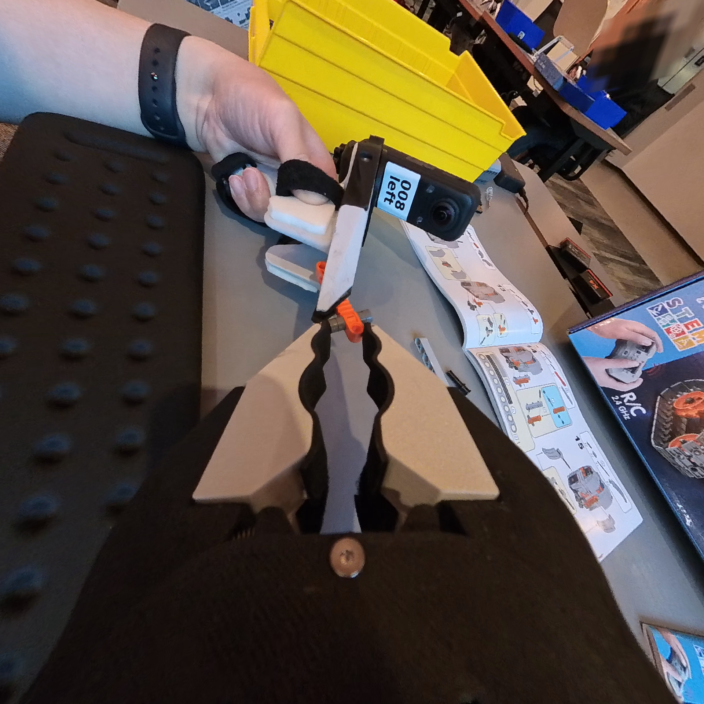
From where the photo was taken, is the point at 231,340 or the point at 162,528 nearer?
the point at 162,528

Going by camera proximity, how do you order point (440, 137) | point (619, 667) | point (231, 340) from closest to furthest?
point (619, 667)
point (231, 340)
point (440, 137)

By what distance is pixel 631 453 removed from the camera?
1.020ft

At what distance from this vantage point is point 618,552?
23.8 cm

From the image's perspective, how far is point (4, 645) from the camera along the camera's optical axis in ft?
0.288

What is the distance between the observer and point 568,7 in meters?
1.737

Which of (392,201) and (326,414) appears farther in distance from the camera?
(392,201)

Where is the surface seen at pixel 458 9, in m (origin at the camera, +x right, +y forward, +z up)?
(0.835, 2.308, 2.678)

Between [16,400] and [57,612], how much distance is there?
0.250ft

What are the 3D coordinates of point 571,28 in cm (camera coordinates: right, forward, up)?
(130.1, 174.8, 191.7)

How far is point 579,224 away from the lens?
2.596 meters

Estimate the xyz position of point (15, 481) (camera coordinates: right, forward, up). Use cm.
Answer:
(-11.9, 10.4, -4.6)

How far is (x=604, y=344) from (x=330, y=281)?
0.314 meters

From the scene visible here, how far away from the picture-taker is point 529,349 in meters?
0.309

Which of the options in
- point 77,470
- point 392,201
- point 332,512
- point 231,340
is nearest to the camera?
point 77,470

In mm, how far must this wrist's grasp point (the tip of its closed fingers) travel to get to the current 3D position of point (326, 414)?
66

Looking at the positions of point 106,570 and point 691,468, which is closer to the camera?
point 106,570

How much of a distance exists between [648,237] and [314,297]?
6.097 metres

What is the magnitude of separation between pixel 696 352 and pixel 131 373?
42.8 centimetres

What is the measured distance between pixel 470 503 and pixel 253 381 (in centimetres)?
7.0

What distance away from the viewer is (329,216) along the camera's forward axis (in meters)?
0.169

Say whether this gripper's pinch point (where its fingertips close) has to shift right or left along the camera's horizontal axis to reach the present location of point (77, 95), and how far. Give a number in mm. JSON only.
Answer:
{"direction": "left", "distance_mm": 173}

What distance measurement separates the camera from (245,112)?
0.636 feet

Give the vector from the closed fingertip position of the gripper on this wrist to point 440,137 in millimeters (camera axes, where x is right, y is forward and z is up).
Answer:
(102, 179, 228)

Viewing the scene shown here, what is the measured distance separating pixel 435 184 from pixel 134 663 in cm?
27.3

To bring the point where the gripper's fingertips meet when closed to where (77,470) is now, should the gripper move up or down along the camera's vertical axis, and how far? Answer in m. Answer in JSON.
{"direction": "down", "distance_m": 0.058}

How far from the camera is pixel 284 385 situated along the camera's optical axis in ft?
0.311
